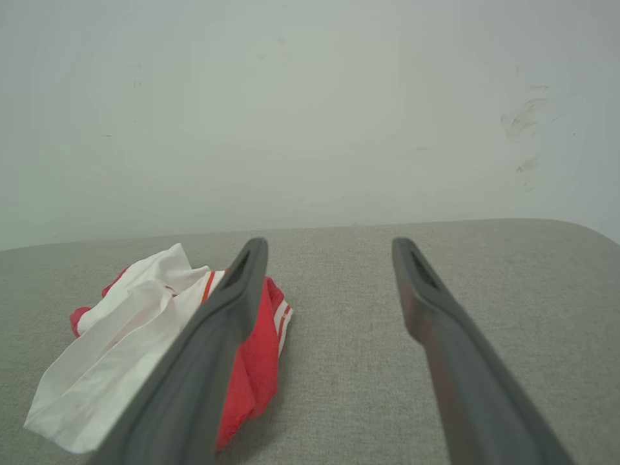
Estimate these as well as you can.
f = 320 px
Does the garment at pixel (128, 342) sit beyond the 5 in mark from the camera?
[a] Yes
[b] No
a
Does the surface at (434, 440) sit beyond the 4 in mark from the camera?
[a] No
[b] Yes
b
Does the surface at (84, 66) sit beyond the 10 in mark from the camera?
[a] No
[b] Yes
b
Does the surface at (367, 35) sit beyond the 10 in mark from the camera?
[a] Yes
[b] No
a
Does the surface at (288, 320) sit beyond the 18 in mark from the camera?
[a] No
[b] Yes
a
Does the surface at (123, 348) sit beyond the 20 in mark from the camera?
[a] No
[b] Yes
a
